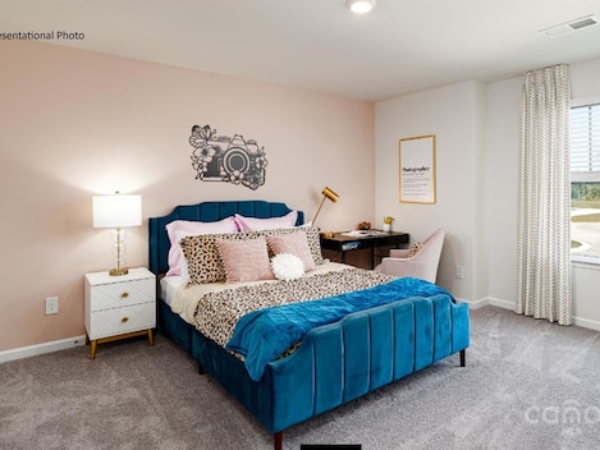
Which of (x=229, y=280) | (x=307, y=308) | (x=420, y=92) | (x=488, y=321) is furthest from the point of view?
(x=420, y=92)

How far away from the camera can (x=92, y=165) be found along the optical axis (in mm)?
3711

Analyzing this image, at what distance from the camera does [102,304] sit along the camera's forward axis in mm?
3397

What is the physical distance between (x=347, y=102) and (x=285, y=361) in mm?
3831

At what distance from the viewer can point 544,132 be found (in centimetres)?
385

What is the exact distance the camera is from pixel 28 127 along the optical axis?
346 centimetres

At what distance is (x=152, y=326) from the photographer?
360 cm

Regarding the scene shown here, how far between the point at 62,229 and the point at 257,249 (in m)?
1.55

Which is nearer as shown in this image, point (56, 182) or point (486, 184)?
point (56, 182)

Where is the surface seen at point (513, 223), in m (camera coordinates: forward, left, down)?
(4.24, -2.20, -0.02)

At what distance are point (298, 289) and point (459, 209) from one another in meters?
2.33

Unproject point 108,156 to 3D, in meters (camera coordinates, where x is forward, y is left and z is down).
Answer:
(3.78, 1.59, -0.57)

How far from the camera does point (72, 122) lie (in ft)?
11.9

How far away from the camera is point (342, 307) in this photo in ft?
8.36

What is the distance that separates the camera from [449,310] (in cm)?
285

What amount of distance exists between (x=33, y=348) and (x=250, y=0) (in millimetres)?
3021

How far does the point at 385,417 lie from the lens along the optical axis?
239cm

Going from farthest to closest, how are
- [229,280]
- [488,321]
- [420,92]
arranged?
[420,92], [488,321], [229,280]

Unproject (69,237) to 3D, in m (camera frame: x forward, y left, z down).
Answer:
(3.65, 1.83, 0.10)

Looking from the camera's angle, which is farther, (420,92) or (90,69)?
(420,92)

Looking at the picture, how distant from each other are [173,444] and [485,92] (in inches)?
166

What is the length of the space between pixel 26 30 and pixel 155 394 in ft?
8.89

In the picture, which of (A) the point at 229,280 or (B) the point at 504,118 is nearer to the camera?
(A) the point at 229,280
